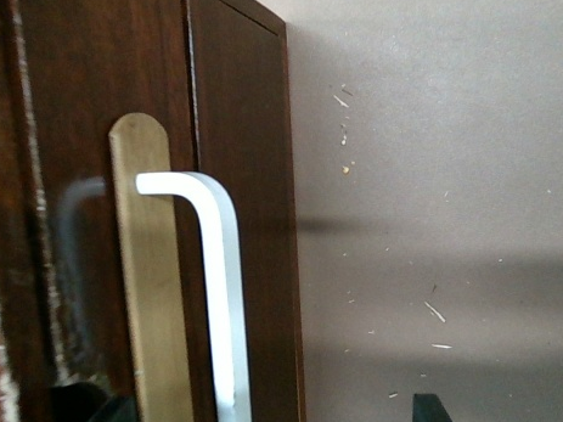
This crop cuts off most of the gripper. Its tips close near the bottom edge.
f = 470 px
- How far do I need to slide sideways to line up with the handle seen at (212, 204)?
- 2.0 centimeters left.
